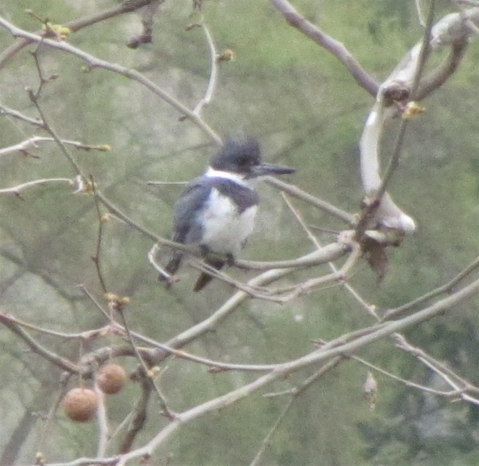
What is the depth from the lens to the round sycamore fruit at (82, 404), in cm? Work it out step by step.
Edge pixels: (62, 404), (98, 404)
Physical size across the line of sight: about 3.0 cm
Size in pixels = 98 - 62 = 36 px
Focal length: about 11900 px
Depth = focal length * physical size / size in pixels = 11900 * 3.0 / 36 = 991.7 cm
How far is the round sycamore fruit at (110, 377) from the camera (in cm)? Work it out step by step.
Edge pixels: (97, 379), (128, 379)
Physical size across the line of sight: about 2.7 cm
Size in pixels = 128 - 97 = 31 px
Depth = focal length * physical size / size in pixels = 11900 * 2.7 / 31 = 1036.5 cm
